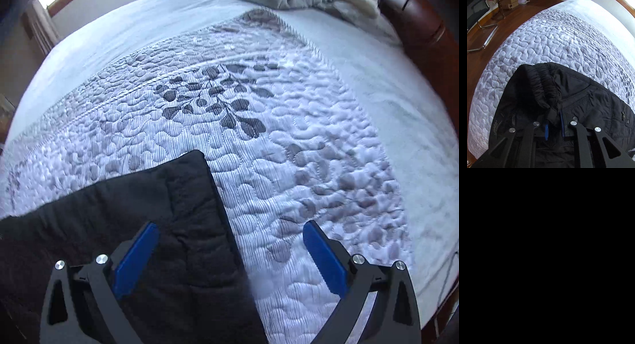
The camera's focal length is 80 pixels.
Input: How far is the quilted bed cover seen at 554,45 from where the picture was taken in mm?
Output: 207 millimeters.
Input: Please compare the spot at 589,88 and the spot at 558,155 and say which is nearer to the camera.
Output: The spot at 558,155.
Input: Looking at this photo, what's the depth of the spot at 487,71 in mm?
Output: 166 millimeters.
Input: quick q: the spot at 617,64 farther from cam than the spot at 543,153? (Y/N)
Output: Y.
Input: Find the depth of the spot at 523,58. Give it in mm.
Output: 183 millimeters.
Input: If you measured straight from the quilted bed cover seen at 554,45 to the spot at 558,155 with a ruler, what would you get in mm?
Output: 271 millimeters.
